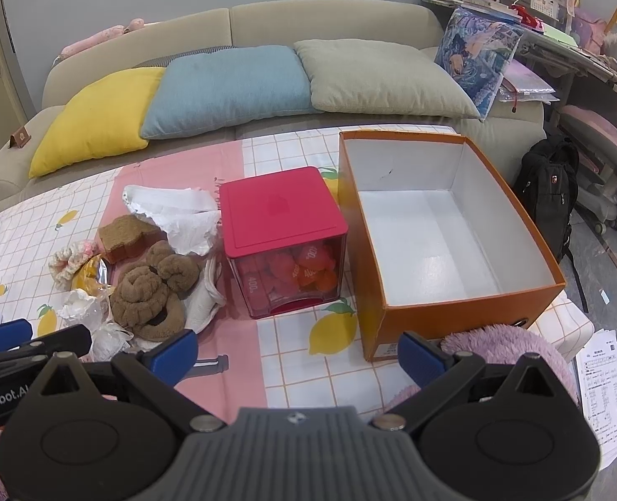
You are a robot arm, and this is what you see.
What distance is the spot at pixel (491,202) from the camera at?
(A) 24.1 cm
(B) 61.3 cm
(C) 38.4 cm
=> C
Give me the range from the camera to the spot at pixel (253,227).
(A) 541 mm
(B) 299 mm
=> B
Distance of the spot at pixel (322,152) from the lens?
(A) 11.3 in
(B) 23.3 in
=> B
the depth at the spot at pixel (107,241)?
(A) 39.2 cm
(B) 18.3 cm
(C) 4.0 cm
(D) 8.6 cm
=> A
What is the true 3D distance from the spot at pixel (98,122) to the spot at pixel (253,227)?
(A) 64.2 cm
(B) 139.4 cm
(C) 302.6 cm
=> A
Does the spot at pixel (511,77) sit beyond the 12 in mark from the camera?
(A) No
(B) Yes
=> B
